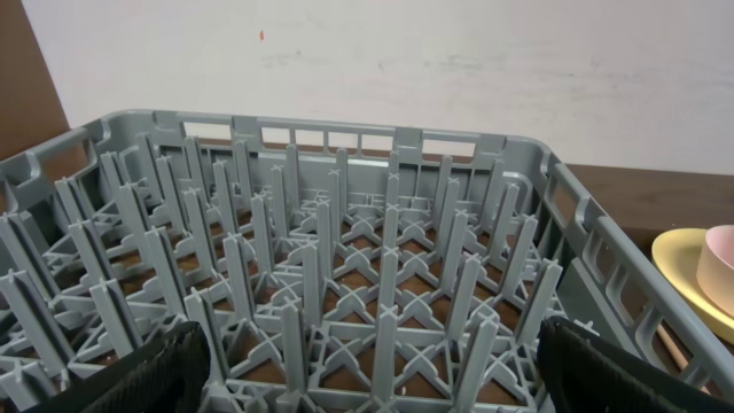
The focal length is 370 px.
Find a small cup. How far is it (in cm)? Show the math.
Position in the image: (715, 273)
Endpoints: (715, 227), (715, 303)
Apparent size = 303 - 227 = 76 px
Real size ≈ 7.2 cm
Distance from the camera = focal length * real size / apparent size = 370 * 7.2 / 76 = 35.1 cm
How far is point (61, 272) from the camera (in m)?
0.316
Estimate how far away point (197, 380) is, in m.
0.091
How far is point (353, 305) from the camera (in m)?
0.299
